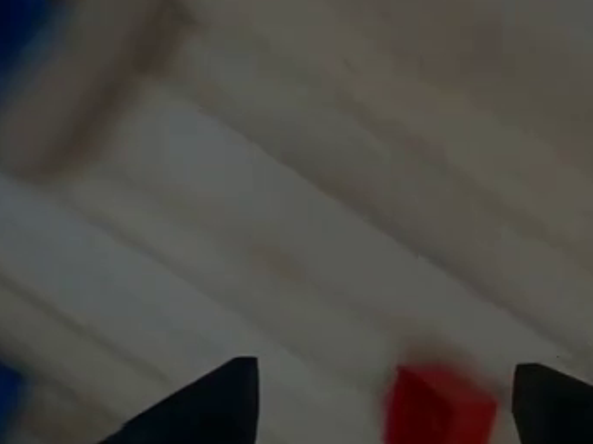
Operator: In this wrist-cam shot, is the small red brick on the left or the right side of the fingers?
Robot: Right.
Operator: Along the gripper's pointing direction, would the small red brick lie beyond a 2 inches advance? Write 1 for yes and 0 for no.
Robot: 1
